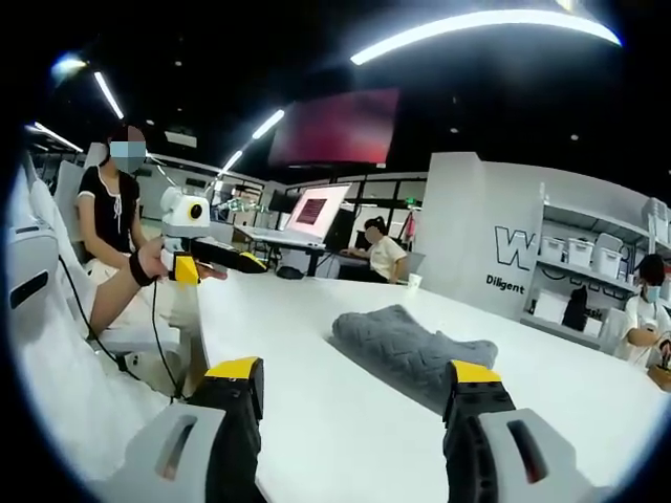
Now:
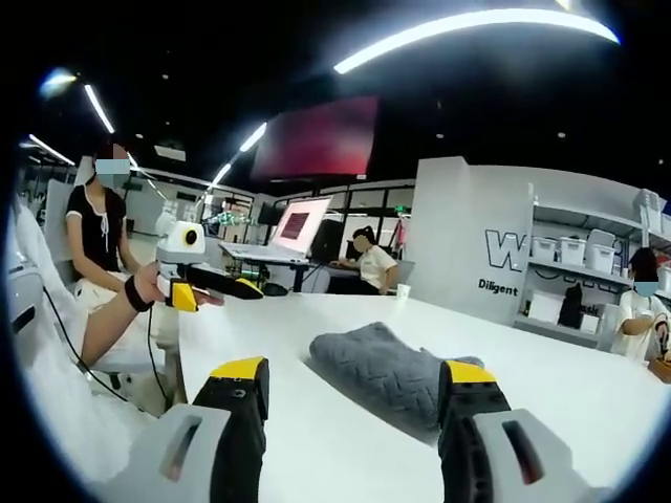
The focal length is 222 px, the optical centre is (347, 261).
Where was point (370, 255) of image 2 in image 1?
[380, 245]
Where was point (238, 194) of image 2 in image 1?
[248, 181]
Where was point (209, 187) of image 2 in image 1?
[219, 173]
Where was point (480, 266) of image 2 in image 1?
[489, 262]
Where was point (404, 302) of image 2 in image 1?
[415, 291]
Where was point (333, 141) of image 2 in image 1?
[353, 131]
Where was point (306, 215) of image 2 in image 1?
[324, 201]
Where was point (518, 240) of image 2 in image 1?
[527, 238]
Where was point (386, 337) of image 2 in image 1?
[405, 319]
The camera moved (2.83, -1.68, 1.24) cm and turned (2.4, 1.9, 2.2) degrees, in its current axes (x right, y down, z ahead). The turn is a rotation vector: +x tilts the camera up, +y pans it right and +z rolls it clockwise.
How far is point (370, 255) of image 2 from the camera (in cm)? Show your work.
In image 1: (380, 245)
Lens distortion: small
With the camera's turn undone = (380, 245) rotated by (-2.4, -1.9, -2.2) degrees = (372, 253)
Parallax in x = 372 - 370 = 2 px, too small to triangulate
Depth by eye: about 236.5 cm
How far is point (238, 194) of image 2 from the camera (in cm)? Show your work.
In image 1: (248, 181)
Lens distortion: too large to triangulate
Depth by eye: about 484.4 cm
